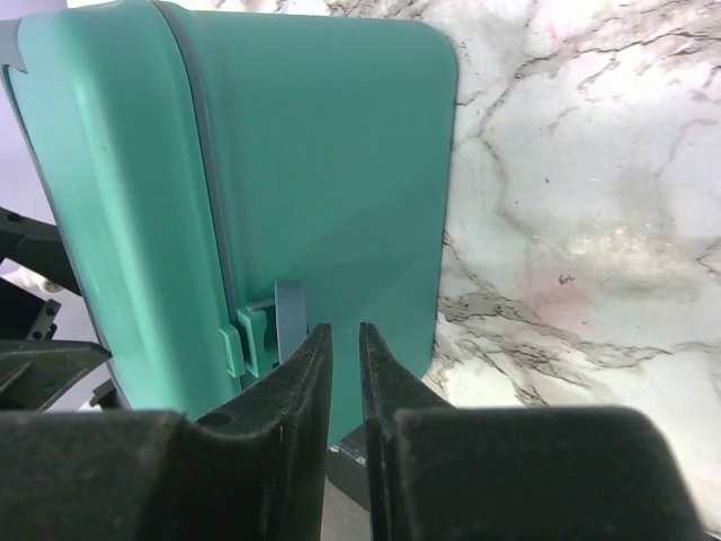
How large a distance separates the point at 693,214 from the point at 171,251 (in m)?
0.17

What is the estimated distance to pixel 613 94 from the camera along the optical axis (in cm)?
15.8

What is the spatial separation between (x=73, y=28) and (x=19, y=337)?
0.25 metres

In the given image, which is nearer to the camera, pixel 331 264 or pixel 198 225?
pixel 198 225

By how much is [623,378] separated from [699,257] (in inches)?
2.46

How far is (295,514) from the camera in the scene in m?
0.07

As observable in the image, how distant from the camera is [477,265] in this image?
230mm

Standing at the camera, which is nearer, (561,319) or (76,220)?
(76,220)

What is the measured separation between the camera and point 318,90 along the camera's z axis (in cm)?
15.0

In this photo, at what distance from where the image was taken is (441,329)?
26.7 cm

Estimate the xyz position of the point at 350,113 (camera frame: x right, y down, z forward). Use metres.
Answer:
(-0.005, -0.059, 0.163)

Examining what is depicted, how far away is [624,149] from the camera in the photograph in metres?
0.16

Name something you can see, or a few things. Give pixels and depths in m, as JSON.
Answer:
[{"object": "small latch", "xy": [260, 329], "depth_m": 0.156}]

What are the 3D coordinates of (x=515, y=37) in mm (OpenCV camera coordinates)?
(62, -95, 177)

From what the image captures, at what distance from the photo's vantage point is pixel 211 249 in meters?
0.14

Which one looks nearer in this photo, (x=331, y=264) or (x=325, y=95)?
(x=325, y=95)

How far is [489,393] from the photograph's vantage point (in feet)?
0.83

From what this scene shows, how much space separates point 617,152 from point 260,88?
13.0 cm
